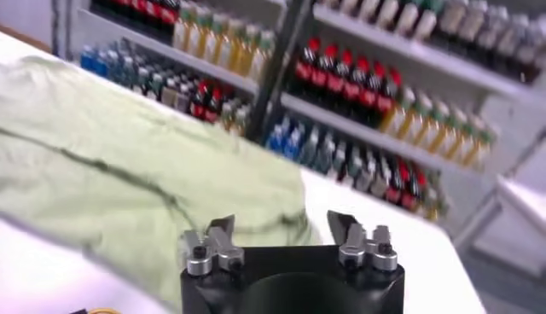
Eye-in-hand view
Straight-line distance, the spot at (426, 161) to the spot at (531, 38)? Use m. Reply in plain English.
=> Straight-line distance, the spot at (426, 161) to the spot at (531, 38): 0.54 meters.
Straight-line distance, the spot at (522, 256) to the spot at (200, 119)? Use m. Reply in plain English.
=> Straight-line distance, the spot at (522, 256) to the spot at (200, 119): 2.21 meters.
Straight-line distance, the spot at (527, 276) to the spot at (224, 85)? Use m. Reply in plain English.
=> Straight-line distance, the spot at (527, 276) to the spot at (224, 85): 2.32 meters.
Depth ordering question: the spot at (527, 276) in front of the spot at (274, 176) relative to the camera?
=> no
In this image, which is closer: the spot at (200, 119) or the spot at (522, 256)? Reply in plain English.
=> The spot at (200, 119) and the spot at (522, 256) differ in depth, and the closer of them is the spot at (200, 119).
